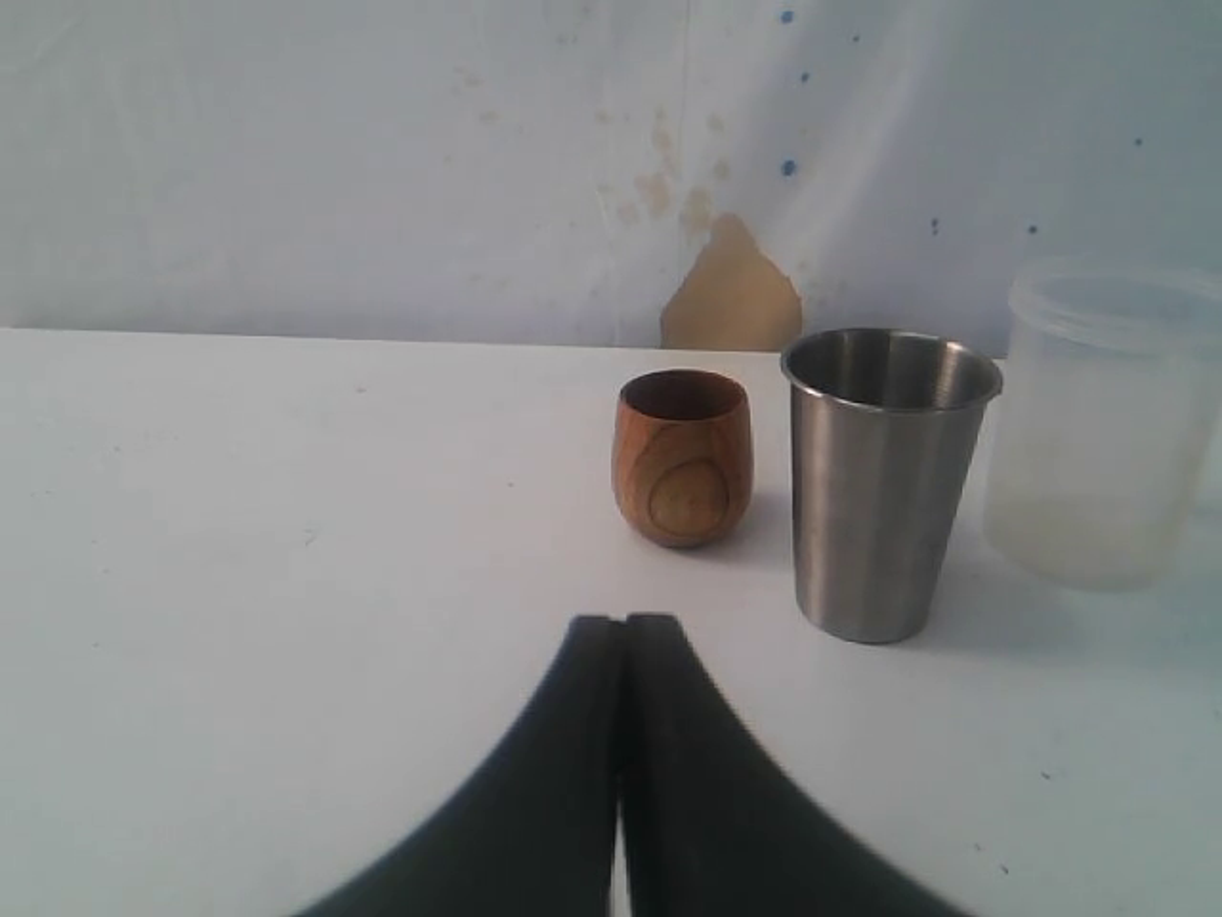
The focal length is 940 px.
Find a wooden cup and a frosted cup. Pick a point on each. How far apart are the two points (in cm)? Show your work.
Wooden cup: pixel (680, 463), depth ~ 46.0 cm
Frosted cup: pixel (1114, 367), depth ~ 41.5 cm
Difference across the image ~ 19.1 cm
Depth difference = 46.0 - 41.5 = 4.5 cm
Total distance = sqrt(difference across the image**2 + depth difference**2) = sqrt(19.1**2 + 4.5**2) = 19.6 cm
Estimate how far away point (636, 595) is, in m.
0.461
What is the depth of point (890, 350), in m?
0.437
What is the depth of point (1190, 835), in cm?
33.1
